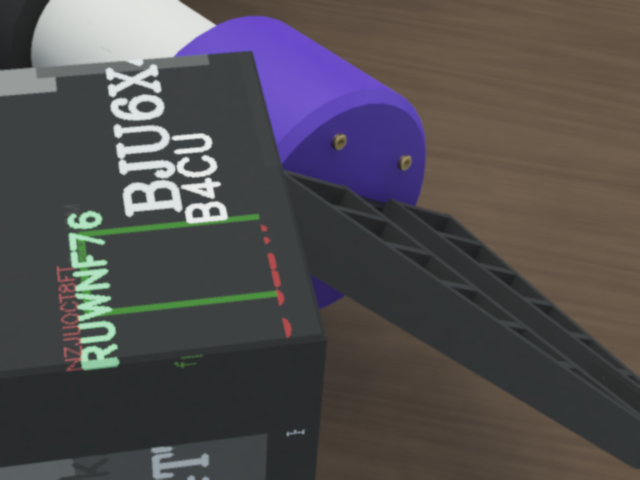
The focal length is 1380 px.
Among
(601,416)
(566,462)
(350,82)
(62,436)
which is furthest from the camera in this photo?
(566,462)

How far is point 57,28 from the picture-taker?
0.461 metres

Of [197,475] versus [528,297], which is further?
[528,297]

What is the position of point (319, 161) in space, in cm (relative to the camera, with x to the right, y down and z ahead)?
(0.0, -2.2, 39.5)

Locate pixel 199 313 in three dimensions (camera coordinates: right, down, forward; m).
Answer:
(-0.019, 0.012, 0.220)

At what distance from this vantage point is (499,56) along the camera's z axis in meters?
0.594

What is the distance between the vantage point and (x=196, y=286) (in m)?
0.224

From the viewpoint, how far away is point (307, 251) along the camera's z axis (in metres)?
0.366

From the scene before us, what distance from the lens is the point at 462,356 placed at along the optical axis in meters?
0.348

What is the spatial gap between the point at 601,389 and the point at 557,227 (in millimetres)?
189

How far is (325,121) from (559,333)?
87mm

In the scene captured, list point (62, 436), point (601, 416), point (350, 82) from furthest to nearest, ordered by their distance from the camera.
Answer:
point (350, 82), point (601, 416), point (62, 436)

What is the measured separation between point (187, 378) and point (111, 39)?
0.248 metres

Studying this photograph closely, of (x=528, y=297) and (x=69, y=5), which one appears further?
(x=69, y=5)

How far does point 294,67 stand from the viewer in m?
0.402

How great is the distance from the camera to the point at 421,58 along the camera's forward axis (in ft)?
1.938

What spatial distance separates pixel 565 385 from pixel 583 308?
0.162 m

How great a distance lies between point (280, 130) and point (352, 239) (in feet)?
0.143

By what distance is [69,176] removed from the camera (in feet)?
0.788

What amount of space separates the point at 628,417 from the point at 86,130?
0.155 meters

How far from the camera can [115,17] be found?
17.74 inches

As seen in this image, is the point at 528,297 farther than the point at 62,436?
Yes

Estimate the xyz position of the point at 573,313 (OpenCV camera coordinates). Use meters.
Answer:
(0.090, 0.026, 0.493)
